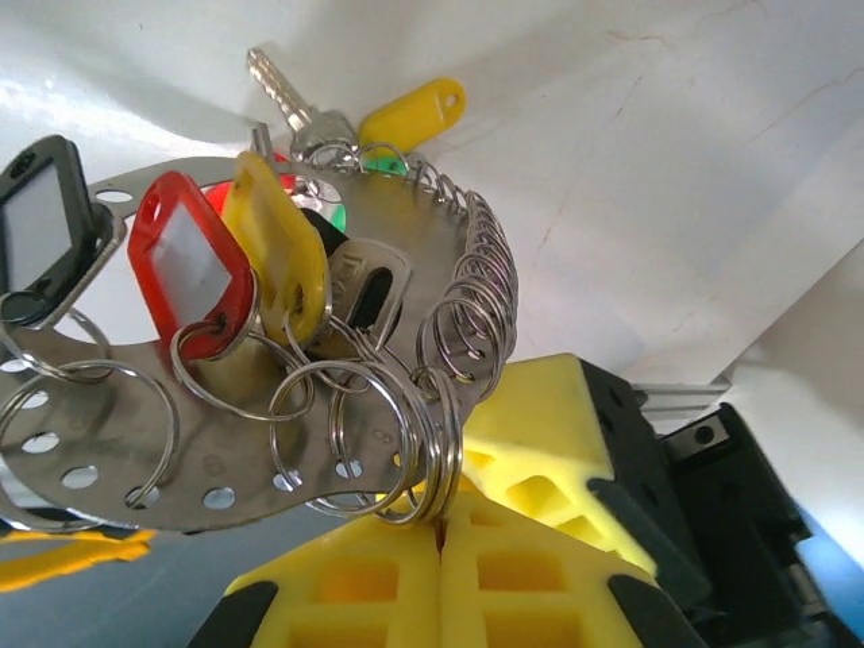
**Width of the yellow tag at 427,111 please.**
about 1.9 cm

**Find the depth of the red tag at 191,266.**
about 10.0 cm

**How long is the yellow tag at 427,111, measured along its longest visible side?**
about 4.5 cm

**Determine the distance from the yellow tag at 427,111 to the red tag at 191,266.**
about 13.5 cm

